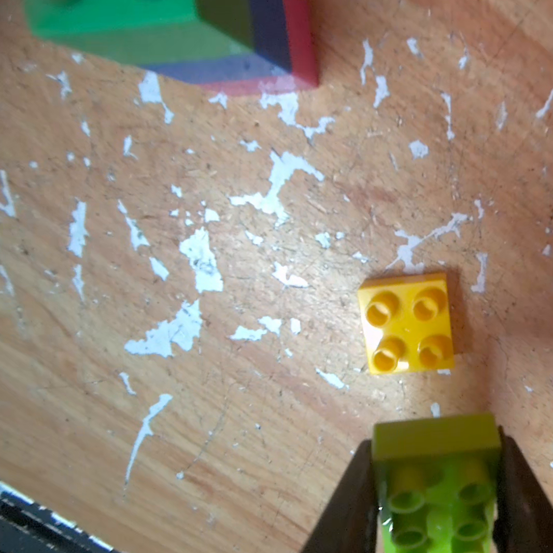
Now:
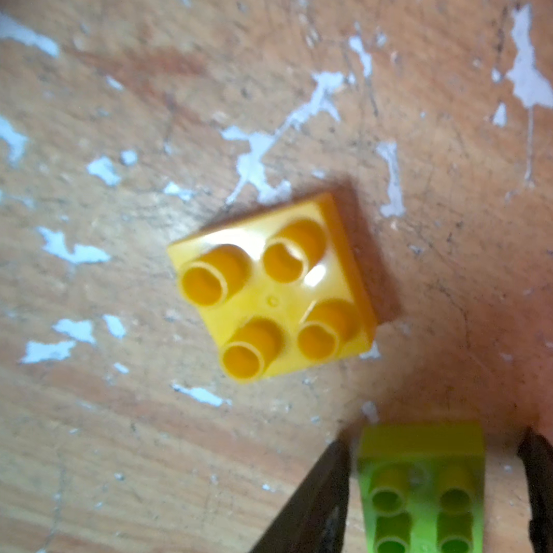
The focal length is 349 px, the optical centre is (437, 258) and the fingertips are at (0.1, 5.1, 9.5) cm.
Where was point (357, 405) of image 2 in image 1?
[428, 403]
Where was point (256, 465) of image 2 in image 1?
[350, 434]
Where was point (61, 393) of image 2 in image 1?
[245, 361]
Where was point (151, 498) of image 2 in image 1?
[272, 446]
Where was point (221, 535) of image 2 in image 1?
[310, 483]
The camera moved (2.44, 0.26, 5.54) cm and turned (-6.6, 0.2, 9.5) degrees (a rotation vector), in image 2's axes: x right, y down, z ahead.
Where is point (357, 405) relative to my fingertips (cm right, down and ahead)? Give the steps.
In image 1: (428, 403)
Lens distortion: small
With the camera's turn undone = (428, 403) rotated by (6.6, -0.2, -9.5) degrees = (447, 358)
Disparity in x = 447 - 357 = 90 px
Pixels from centre = 447 - 437 = 10 px
Depth = (focal length * move right - pixels from centre * move ahead) / disparity = (349 * 2.44 - 10 * 5.54) / 90 = (851.56 - 55.4) / 90 = 796.16 / 90 = 8.8 cm
Right of the camera ≈ -2.0 cm
Down from the camera ≈ 3.5 cm
Offset = (right, down, depth) - fingertips = (-2.0, 3.5, 8.8) - (0.1, 5.1, 9.5) = (-2.1, -1.6, -0.7) cm
Would closing now pinch that exact spot? maybe
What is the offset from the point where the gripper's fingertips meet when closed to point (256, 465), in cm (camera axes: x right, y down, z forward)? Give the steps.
In image 1: (350, 434)
Lens distortion: small
With the camera's turn undone = (350, 434) rotated by (6.6, -0.2, -9.5) degrees = (379, 398)
Disparity in x = 379 - 256 = 123 px
Pixels from centre = 379 - 437 = -58 px
Depth = (focal length * move right - pixels from centre * move ahead) / disparity = (349 * 2.44 - (-58) * 5.54) / 123 = (851.56 - (-321.32)) / 123 = 1172.88 / 123 = 9.5 cm
Right of the camera ≈ -5.0 cm
Down from the camera ≈ 5.3 cm
Offset = (right, down, depth) - fingertips = (-5.0, 5.3, 9.5) - (0.1, 5.1, 9.5) = (-5.1, 0.2, 0.0) cm
Would closing now pinch that exact spot? no
